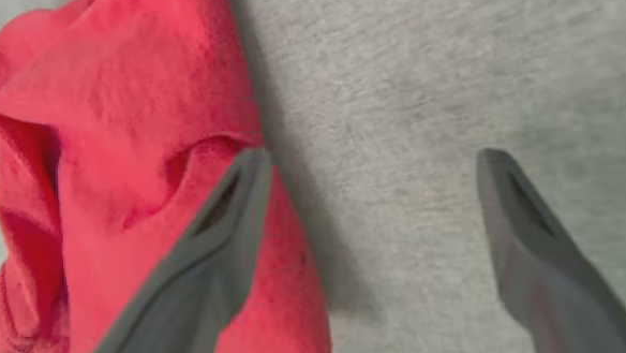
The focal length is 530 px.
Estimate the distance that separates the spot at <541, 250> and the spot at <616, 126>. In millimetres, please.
Around 40 mm
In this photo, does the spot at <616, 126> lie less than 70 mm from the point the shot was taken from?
No
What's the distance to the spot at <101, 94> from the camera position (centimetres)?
Around 17.7 cm
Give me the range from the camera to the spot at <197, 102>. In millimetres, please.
Around 161 mm
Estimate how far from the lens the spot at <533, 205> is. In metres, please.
Around 0.085 m
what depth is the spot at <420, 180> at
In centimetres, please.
Around 13.6 cm
